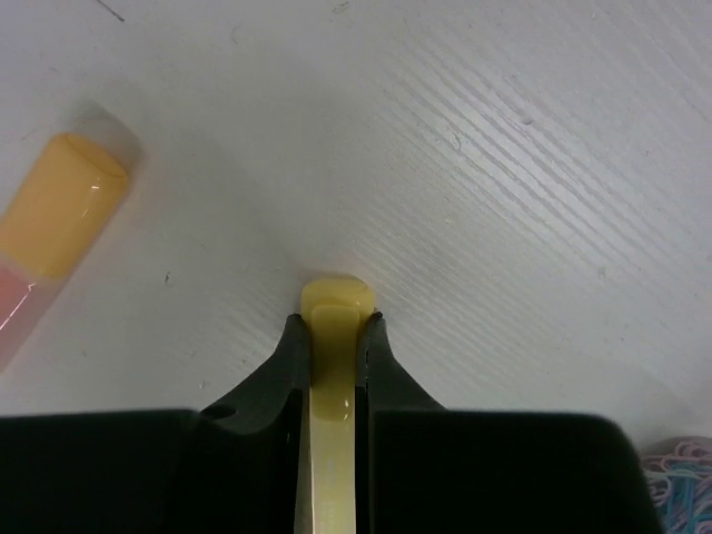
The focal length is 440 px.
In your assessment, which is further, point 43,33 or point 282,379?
point 43,33

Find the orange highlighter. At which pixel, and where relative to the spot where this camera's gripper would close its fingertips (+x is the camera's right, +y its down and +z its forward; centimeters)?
(56, 223), offset (-8.3, -3.3, -2.2)

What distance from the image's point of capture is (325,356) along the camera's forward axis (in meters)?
0.136

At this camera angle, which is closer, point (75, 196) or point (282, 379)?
point (282, 379)

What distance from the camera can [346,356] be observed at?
13.7 centimetres

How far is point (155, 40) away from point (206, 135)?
1.16 inches

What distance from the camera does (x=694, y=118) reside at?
131 millimetres

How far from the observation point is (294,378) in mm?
102

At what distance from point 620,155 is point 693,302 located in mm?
59

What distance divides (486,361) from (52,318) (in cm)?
15.4

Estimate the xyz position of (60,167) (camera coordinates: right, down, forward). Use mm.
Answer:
(-84, -29, 123)

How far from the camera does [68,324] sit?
0.505 ft

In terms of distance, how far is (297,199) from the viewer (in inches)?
5.51

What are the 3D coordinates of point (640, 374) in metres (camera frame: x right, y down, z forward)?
(0.101, 0.037, 0.156)

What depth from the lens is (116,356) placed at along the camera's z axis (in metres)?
0.157

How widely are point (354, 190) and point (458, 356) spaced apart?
0.224 ft

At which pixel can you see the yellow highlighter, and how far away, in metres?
(334,298), 0.136 metres

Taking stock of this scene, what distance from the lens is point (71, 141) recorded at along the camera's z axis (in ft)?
0.407

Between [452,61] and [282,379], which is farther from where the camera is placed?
[452,61]
